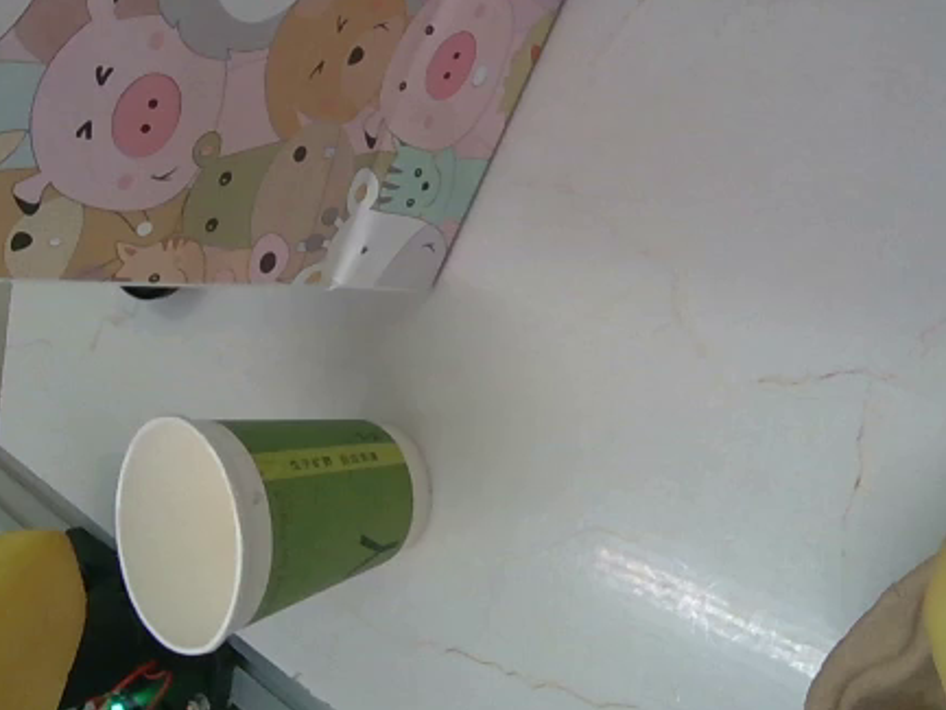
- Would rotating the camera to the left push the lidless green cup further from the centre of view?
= no
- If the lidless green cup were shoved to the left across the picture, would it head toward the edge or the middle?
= the edge
